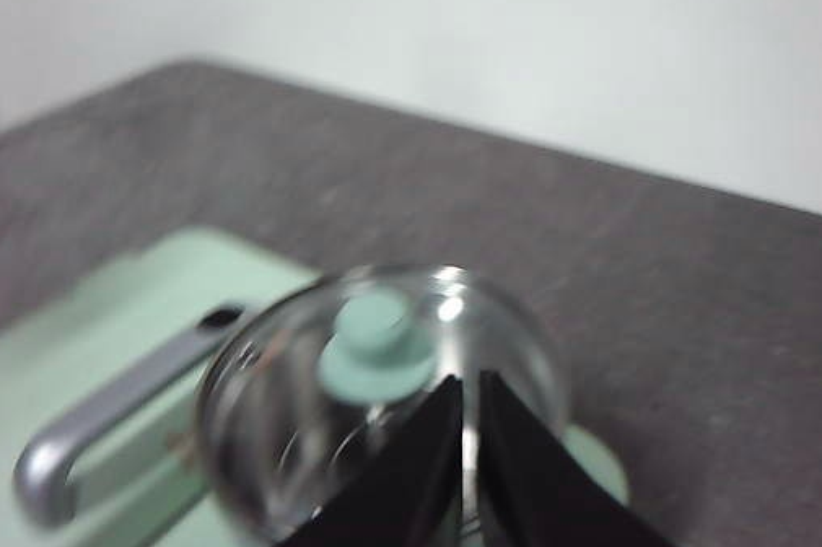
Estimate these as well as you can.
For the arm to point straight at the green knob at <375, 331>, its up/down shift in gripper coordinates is 7 centimeters down.
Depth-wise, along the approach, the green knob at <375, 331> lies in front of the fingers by 15 centimeters.
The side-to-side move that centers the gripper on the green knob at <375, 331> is 4 centimeters to the left.
